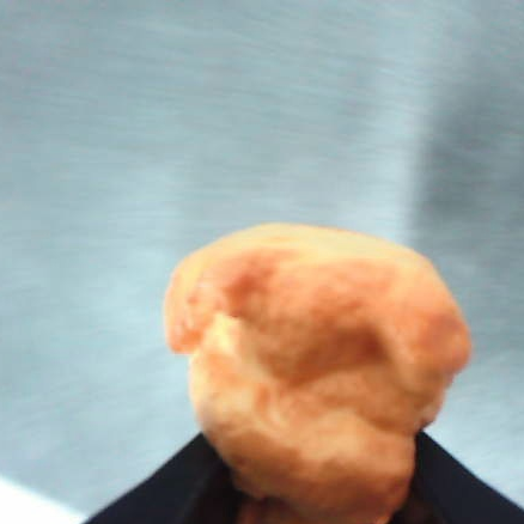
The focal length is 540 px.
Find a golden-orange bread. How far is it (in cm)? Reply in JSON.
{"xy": [324, 335], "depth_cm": 7.6}
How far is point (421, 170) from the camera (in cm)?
18.9
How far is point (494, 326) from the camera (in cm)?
19.0
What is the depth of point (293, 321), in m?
0.075
